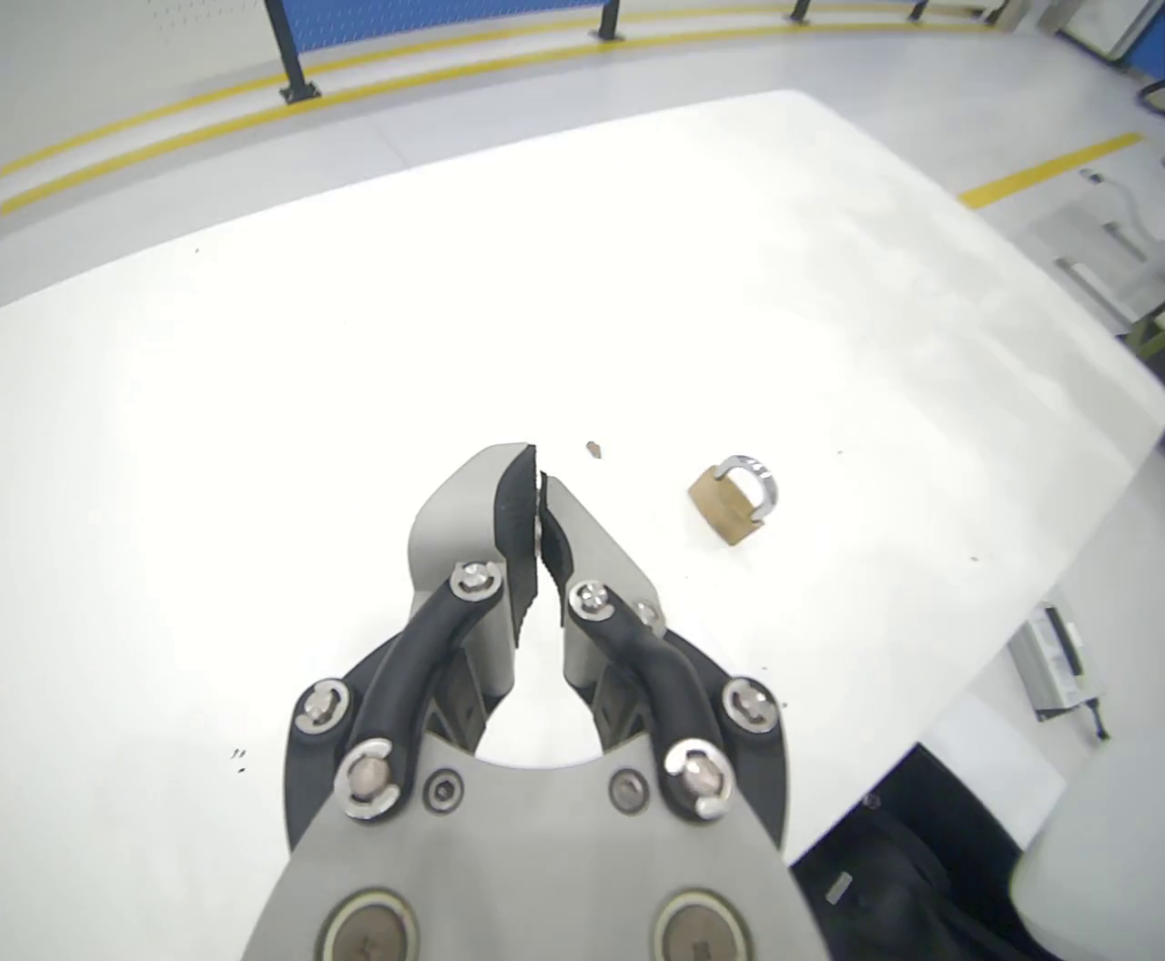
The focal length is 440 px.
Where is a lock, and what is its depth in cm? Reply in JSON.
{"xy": [724, 516], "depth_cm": 25.7}
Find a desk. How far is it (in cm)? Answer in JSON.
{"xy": [363, 319], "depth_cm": 32.3}
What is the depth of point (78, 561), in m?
0.231
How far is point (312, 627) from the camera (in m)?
0.230
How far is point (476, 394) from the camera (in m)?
0.302
